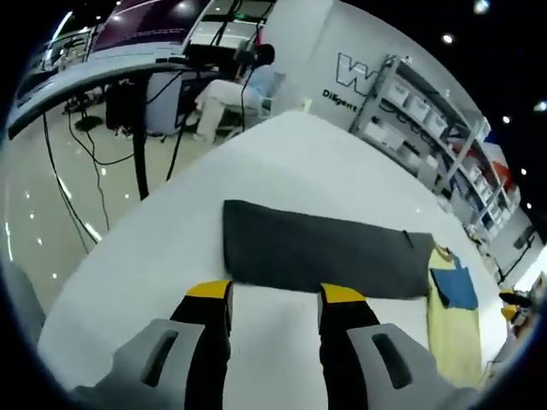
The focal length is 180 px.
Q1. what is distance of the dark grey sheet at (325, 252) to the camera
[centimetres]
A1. about 18.6 centimetres

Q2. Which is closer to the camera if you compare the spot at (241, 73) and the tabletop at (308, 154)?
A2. the tabletop at (308, 154)

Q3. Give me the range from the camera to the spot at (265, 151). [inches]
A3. about 12.5 inches

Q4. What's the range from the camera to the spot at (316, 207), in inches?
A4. about 9.6 inches

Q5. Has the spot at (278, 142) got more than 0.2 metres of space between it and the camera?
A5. yes

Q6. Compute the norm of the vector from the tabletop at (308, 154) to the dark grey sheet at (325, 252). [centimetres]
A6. about 25.5 centimetres

